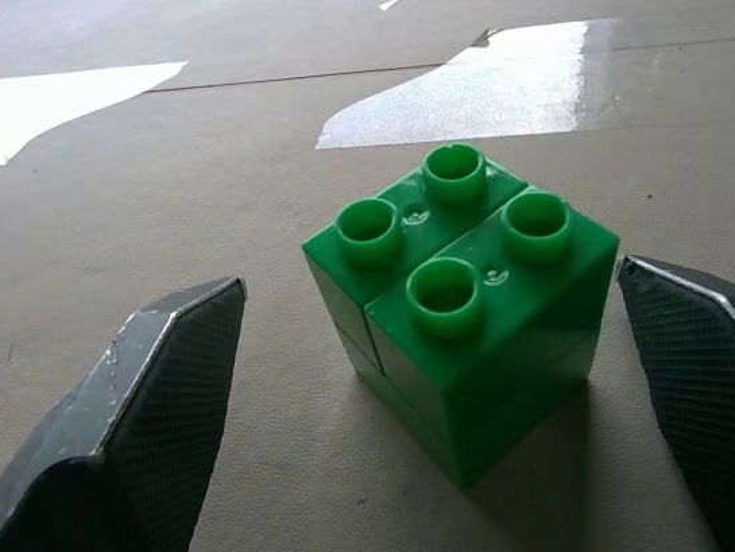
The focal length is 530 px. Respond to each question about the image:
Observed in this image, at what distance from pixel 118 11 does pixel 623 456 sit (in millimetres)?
296

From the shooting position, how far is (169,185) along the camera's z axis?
168 mm

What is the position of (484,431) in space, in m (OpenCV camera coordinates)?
(0.017, 0.023, 0.079)

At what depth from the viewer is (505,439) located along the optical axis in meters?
0.086

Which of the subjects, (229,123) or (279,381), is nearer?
(279,381)

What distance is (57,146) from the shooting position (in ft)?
0.648

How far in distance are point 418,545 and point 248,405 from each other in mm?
44

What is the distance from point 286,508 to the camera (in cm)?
9.5

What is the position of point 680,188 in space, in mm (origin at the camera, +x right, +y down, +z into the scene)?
(74, -21, 122)

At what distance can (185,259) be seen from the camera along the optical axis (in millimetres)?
145

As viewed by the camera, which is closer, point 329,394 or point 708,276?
point 708,276

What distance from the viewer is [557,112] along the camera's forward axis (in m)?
0.151

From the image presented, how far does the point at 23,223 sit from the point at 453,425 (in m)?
0.159

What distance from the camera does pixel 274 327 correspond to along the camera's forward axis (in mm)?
121

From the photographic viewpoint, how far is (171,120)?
0.629 ft

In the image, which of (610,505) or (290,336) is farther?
(290,336)

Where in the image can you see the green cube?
(463, 302)

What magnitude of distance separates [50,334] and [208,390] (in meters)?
0.079
